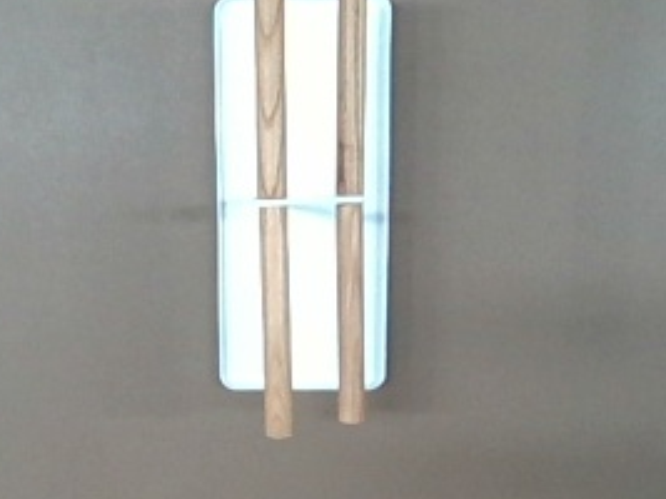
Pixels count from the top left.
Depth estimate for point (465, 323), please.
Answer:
0.629 metres
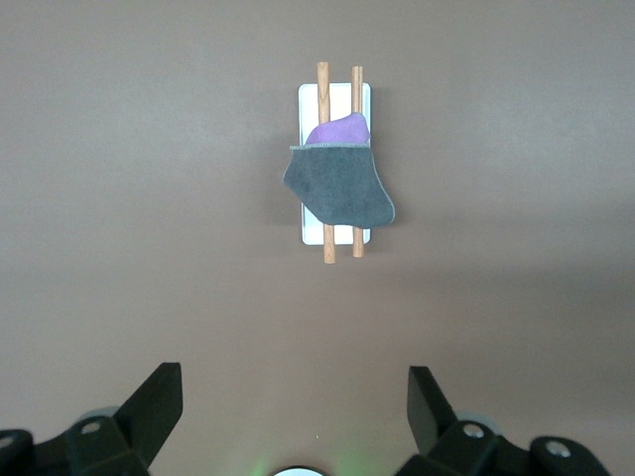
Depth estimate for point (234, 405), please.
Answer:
0.674 metres
